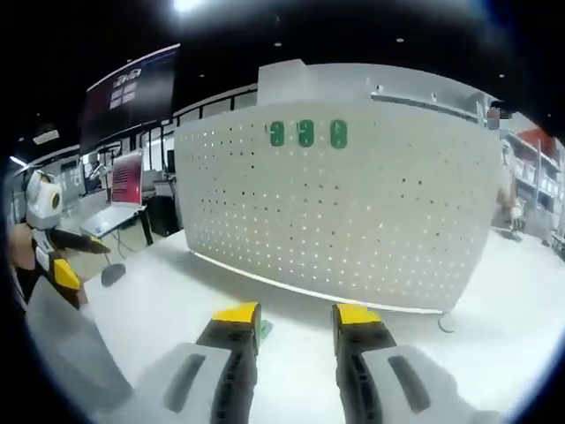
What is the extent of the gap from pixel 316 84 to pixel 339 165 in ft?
9.343

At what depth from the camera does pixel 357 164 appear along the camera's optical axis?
25.9 centimetres

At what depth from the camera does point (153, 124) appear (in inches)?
18.23

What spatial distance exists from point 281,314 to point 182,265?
12.58 inches

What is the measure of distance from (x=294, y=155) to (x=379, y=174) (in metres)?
0.137

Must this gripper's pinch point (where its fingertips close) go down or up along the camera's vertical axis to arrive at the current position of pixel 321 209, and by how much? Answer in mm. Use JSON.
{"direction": "up", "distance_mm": 67}

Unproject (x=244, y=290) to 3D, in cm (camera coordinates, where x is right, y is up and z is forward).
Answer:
(-11.0, -16.2, 38.1)

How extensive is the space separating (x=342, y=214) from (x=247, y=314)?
0.239 m

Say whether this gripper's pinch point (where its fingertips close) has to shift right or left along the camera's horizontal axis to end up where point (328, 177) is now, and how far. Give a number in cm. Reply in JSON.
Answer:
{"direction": "right", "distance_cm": 4.3}

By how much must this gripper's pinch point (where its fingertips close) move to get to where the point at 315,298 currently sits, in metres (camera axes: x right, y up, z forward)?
(0.035, -0.115, 0.236)

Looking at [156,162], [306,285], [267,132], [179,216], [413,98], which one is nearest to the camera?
[267,132]

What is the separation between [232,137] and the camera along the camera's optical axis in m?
0.324

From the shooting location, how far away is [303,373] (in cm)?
20.2

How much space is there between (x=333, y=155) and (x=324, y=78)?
2869mm

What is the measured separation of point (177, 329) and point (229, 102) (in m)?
4.498

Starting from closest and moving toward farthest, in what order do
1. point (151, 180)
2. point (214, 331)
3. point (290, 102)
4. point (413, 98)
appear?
point (214, 331), point (290, 102), point (413, 98), point (151, 180)

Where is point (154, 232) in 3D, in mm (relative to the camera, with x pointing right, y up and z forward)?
(-2157, -244, 2293)

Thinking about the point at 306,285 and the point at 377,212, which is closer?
the point at 377,212

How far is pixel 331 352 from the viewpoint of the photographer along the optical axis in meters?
0.238

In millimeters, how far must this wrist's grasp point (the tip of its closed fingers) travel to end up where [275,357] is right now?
196

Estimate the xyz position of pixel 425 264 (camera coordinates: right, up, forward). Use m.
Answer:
(0.231, -0.083, 0.260)

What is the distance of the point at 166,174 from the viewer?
8.216 ft

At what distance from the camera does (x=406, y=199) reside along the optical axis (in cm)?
24.6

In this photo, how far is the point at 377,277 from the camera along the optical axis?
0.304m

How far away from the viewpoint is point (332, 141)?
0.262 meters

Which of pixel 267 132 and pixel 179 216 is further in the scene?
pixel 179 216

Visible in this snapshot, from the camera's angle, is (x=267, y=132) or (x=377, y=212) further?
(x=267, y=132)
